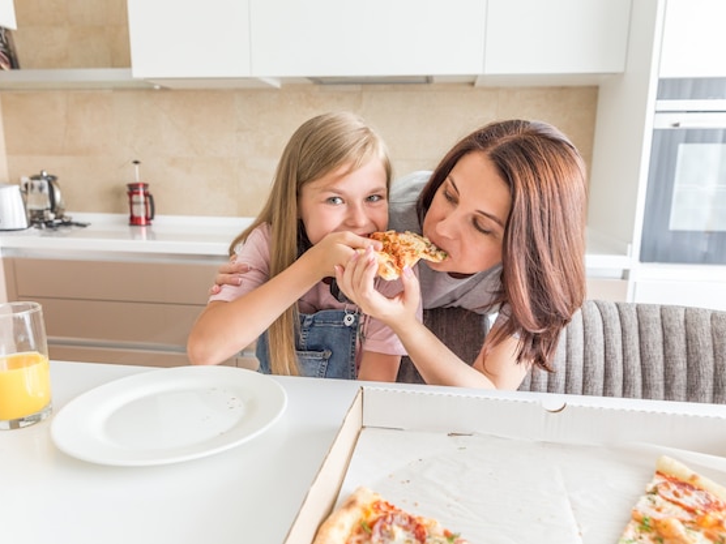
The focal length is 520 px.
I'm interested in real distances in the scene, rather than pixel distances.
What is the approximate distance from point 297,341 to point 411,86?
5.45ft

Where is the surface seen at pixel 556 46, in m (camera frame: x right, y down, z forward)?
(0.72, -0.84, 1.92)

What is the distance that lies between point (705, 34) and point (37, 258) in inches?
104

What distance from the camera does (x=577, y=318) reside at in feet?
3.89

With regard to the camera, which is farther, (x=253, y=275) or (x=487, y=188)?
(x=253, y=275)

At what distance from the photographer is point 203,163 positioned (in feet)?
8.56

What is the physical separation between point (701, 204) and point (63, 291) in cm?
250

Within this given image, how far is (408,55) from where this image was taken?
1989 millimetres

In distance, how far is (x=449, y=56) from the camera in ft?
6.49

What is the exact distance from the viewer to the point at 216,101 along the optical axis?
8.38 feet

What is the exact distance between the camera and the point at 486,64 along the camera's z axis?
197 cm

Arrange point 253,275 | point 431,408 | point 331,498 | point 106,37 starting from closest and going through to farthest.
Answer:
point 331,498, point 431,408, point 253,275, point 106,37

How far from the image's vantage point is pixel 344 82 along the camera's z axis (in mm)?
2416

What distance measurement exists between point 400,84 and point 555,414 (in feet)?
6.57

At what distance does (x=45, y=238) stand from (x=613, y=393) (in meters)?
2.16

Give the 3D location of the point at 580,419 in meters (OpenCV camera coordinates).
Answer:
(0.29, 0.20, 0.69)

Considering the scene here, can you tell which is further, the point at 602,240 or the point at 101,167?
the point at 101,167

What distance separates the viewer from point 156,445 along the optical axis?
609 mm

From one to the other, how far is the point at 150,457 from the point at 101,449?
65 millimetres

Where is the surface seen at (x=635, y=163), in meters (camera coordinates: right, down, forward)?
(0.98, -0.39, 1.87)

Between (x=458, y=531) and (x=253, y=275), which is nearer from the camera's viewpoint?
(x=458, y=531)

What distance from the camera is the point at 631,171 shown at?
190 cm

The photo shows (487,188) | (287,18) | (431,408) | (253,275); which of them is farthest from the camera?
(287,18)
